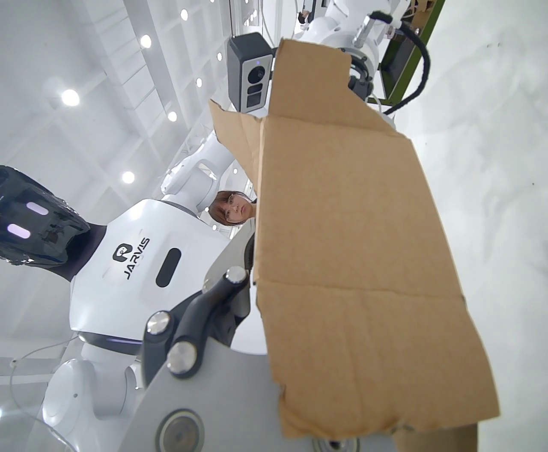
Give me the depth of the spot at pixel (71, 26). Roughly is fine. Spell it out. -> two thousand nine hundred one millimetres
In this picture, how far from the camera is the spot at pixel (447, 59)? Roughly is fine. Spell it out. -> three hundred twenty-four millimetres
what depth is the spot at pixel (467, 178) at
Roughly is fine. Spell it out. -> two hundred seventy millimetres
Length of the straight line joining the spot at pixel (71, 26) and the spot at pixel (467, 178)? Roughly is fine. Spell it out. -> five thousand two hundred sixty-seven millimetres
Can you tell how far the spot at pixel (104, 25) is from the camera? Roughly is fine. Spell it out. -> three thousand two hundred twenty-nine millimetres
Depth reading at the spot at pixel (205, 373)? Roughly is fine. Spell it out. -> fifty-four millimetres
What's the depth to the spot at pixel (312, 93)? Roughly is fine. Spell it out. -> ninety-one millimetres
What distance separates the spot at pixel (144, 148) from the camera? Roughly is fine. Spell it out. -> four thousand four hundred forty-seven millimetres
